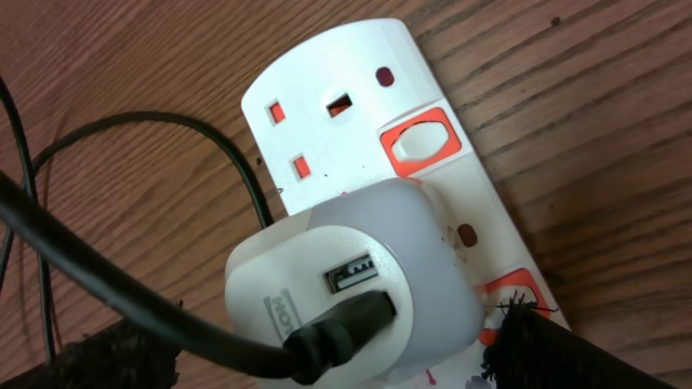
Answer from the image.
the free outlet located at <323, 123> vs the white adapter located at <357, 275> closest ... the white adapter
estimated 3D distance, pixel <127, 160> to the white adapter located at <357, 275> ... 0.176 m
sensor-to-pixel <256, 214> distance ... 0.164 m
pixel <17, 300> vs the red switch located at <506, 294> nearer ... the red switch located at <506, 294>
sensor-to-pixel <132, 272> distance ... 0.200 m
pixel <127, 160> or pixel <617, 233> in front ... pixel <617, 233>
